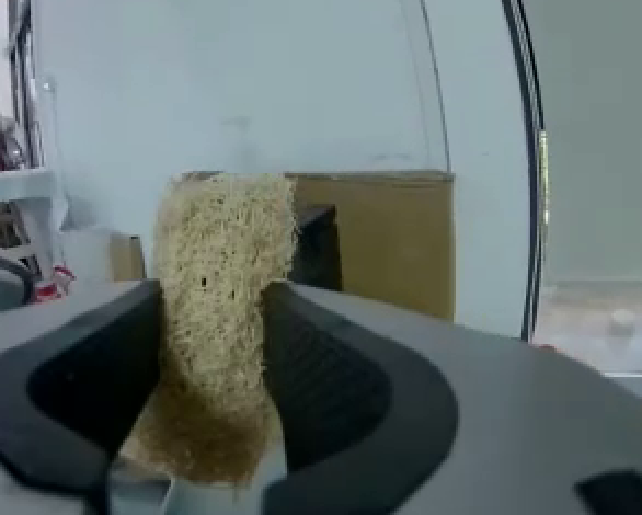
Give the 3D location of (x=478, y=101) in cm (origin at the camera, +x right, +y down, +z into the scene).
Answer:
(20.3, -17.2, 37.9)

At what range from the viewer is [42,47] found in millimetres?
1217

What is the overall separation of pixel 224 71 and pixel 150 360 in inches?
26.03

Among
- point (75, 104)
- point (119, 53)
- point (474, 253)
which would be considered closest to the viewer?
point (474, 253)

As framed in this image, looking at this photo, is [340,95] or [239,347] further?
[340,95]

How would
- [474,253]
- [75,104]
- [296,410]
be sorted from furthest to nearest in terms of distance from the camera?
[75,104]
[474,253]
[296,410]

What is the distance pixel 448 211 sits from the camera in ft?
1.457

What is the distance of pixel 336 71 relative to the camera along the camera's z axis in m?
0.476

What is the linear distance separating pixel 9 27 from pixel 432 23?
5.637m

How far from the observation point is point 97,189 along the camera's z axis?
3.800 feet

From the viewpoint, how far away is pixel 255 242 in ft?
0.340

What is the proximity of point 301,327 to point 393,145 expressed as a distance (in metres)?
0.448

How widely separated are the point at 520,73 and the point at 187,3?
708 mm

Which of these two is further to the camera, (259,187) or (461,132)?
(461,132)

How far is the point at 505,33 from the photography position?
0.328 m

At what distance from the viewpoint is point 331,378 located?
8.3 centimetres

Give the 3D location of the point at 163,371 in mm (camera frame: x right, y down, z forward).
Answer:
(-47, 39, 103)

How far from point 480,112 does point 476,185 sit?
8.9cm

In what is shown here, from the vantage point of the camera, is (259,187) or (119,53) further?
(119,53)

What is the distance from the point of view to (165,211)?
97mm

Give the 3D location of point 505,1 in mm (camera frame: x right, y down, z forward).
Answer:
(245, -273, 315)

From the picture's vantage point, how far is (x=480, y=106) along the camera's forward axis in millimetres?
381

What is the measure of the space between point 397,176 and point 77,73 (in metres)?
1.433
